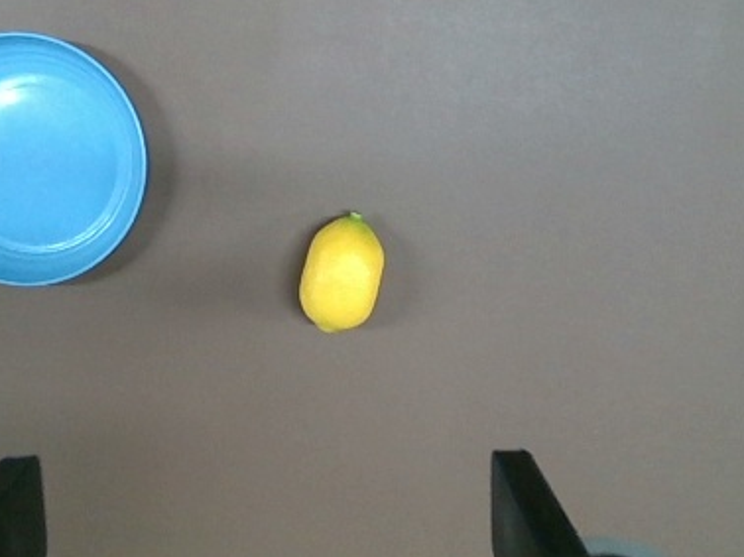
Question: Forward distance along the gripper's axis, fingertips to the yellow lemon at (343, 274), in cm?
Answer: 38.7

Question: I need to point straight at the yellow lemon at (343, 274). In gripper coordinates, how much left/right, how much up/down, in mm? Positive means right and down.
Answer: +32, +49

